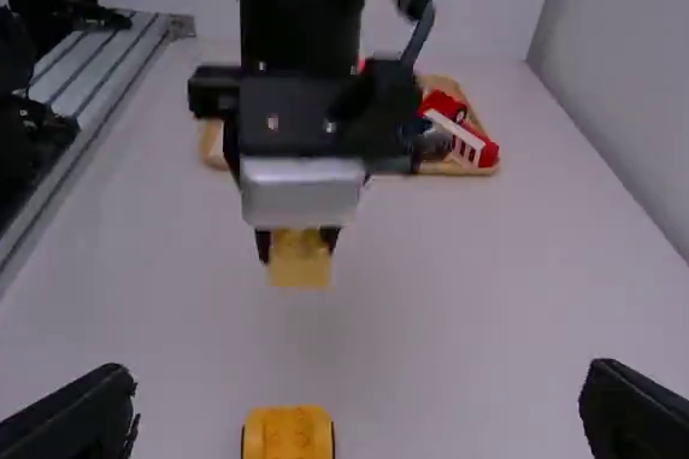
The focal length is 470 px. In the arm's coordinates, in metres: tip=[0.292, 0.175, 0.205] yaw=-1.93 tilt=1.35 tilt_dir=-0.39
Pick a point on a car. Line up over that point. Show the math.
Car: pixel (287, 441)
Going straight down, the gripper lands: below the picture
Error right in the picture: about -0.021 m
Error up in the picture: about 0.094 m
Picture right, in the arm's axes = (cos(yaw), sin(yaw)) = (cos(-1.93), sin(-1.93)) = (-0.352, -0.936)
Picture up, in the arm's axes = (-sin(yaw), cos(yaw)) = (0.936, -0.352)
Move = error right * picture right + error up * picture up = -0.021 * (-0.352, -0.936) + 0.094 * (0.936, -0.352) = (0.095, -0.013) m
Goal = tip + move = (0.292, 0.175) + (0.095, -0.013) = (0.387, 0.162) m
Distance to move = sqrt(0.095^2 + (-0.013)^2) = 0.096 m
Already lined up (within 0.02 m)? 0.096 >= 0.02, so no
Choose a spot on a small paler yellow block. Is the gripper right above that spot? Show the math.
Small paler yellow block: pixel (300, 257)
Going straight down, the gripper lands: below the picture
Error right in the picture: about -0.021 m
Error up in the picture: about 0.131 m
Picture right, in the arm's axes = (cos(yaw), sin(yaw)) = (cos(-1.93), sin(-1.93)) = (-0.352, -0.936)
Picture up, in the arm's axes = (-sin(yaw), cos(yaw)) = (0.936, -0.352)
Move = error right * picture right + error up * picture up = -0.021 * (-0.352, -0.936) + 0.131 * (0.936, -0.352) = (0.130, -0.026) m
Goal = tip + move = (0.292, 0.175) + (0.130, -0.026) = (0.422, 0.149) m
Distance to move = sqrt(0.130^2 + (-0.026)^2) = 0.133 m
Lined up (within 0.02 m)? 0.133 >= 0.02, so no
